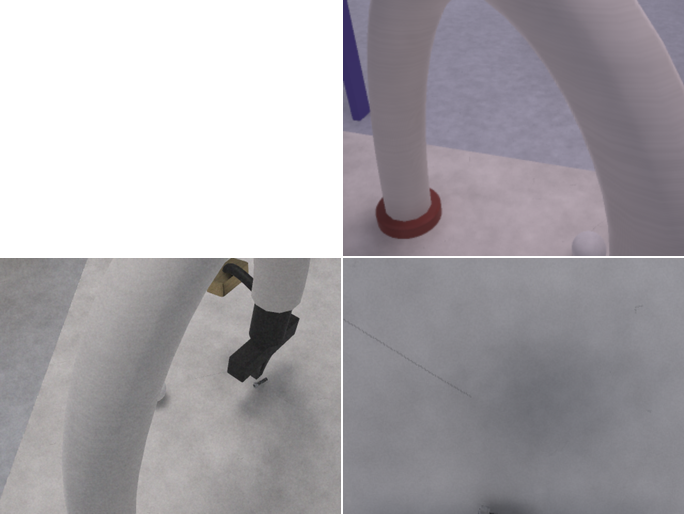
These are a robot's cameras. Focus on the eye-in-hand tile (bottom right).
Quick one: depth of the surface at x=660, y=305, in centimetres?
14.2 centimetres
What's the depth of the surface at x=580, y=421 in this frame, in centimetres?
15.2 centimetres
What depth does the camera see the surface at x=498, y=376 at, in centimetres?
14.9 centimetres
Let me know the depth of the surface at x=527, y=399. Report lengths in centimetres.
15.1 centimetres
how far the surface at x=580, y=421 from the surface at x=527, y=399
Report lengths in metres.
0.025 metres
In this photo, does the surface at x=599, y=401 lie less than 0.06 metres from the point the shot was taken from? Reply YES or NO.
NO
